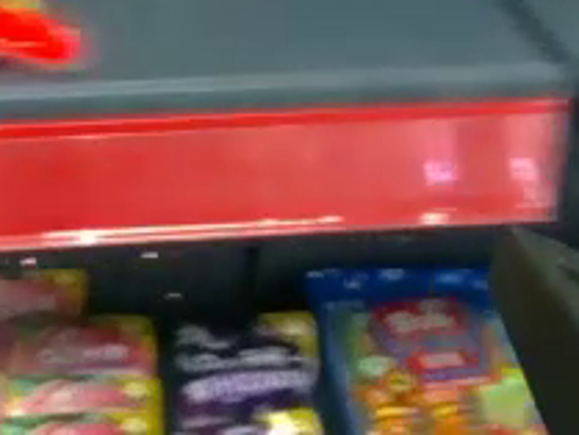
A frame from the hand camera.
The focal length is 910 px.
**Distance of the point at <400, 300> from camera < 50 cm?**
No

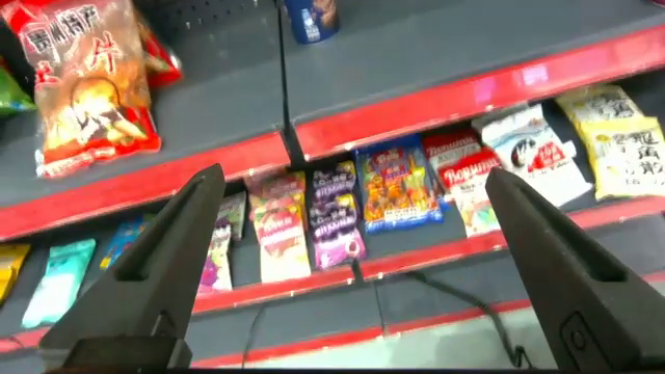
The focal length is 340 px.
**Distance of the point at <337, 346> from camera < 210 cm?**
Yes

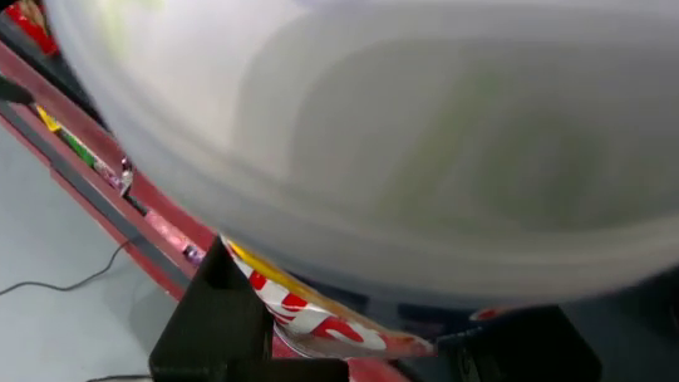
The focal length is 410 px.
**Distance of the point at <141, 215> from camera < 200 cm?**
Yes

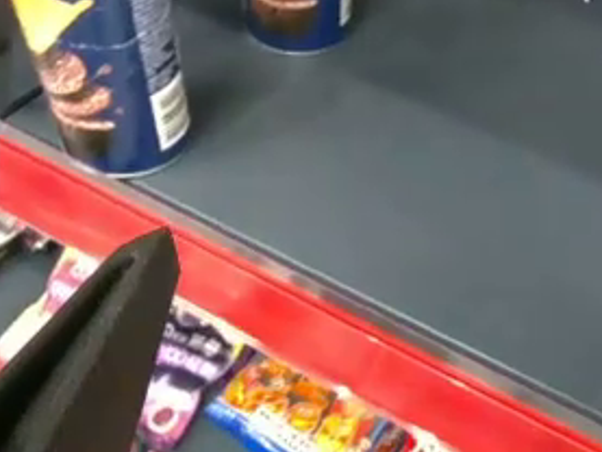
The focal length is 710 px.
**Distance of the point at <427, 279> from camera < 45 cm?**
Yes

